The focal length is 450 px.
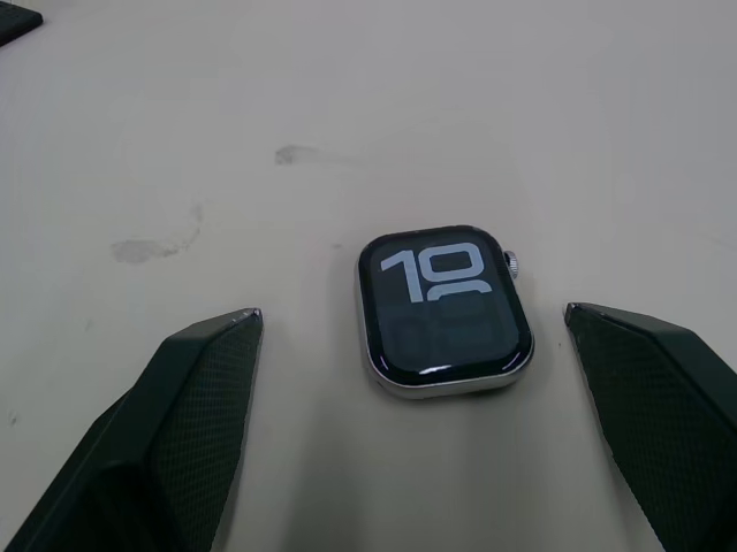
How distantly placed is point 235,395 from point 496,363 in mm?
50

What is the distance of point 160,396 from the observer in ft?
0.206

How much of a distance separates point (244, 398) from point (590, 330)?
0.072 m

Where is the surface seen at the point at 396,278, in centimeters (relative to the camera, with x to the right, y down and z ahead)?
(0.7, 0.0, 9.6)

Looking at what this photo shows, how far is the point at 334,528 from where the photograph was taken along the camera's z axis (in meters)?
0.077

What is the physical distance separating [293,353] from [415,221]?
0.046 meters

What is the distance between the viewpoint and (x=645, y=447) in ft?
0.240

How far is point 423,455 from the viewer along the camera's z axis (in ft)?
0.272

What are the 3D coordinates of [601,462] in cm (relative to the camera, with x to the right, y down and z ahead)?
(4.4, 3.4, 8.2)

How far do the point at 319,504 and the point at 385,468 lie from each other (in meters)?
0.013

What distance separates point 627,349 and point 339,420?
0.178 ft

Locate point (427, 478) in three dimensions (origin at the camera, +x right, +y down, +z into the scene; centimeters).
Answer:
(1.1, 3.6, 8.1)

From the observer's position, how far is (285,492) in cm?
8.1

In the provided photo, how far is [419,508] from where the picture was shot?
0.078 meters

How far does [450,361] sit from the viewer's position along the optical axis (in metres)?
0.084

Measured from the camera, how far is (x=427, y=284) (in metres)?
0.095

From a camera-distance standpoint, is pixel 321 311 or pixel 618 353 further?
pixel 321 311

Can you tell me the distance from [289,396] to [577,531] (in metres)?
0.057

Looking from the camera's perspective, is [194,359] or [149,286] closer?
[194,359]

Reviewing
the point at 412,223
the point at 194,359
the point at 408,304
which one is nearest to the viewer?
the point at 194,359

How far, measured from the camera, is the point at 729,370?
65 millimetres

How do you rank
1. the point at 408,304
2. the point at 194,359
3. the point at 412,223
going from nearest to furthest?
the point at 194,359 < the point at 408,304 < the point at 412,223

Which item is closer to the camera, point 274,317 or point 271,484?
point 271,484
